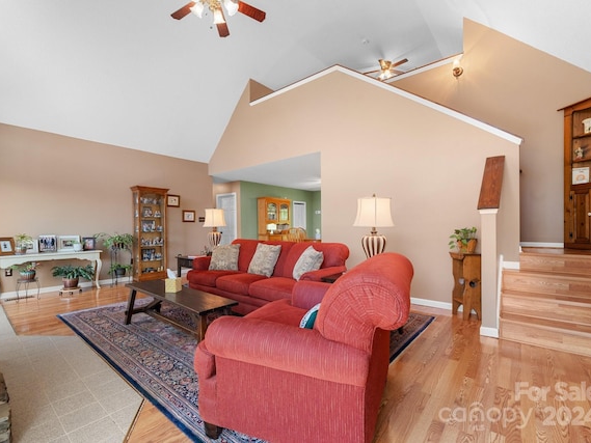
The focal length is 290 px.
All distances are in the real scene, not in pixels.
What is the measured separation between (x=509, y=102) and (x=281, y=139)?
3.56 m

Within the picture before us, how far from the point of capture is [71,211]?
4.82 metres

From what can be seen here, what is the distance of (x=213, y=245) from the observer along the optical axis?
501 centimetres

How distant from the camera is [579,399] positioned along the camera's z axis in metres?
1.79

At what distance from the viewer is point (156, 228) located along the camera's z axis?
5.73 m

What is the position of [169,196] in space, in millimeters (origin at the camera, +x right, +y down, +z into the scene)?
(-2680, -531, 6058)

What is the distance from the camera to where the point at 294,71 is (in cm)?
610

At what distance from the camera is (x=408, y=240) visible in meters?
3.93

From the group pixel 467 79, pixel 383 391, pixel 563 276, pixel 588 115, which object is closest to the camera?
pixel 383 391

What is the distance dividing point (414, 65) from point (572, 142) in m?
3.55

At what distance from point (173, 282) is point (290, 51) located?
4887mm

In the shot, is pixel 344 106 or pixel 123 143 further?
pixel 123 143

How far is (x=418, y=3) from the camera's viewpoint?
4316mm

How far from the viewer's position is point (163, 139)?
565 centimetres

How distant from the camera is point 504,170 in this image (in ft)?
10.2

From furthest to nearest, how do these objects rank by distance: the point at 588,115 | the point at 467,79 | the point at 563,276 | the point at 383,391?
the point at 467,79
the point at 588,115
the point at 563,276
the point at 383,391

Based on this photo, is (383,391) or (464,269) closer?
(383,391)

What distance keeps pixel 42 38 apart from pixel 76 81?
654 mm

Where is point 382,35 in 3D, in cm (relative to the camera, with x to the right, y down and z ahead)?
(156, -335, 521)

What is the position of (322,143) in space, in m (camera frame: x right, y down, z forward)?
(0.44, -1.28, 4.72)

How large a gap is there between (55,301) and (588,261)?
6501mm

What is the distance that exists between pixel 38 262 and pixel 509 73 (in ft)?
25.5

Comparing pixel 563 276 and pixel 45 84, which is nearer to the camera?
pixel 563 276
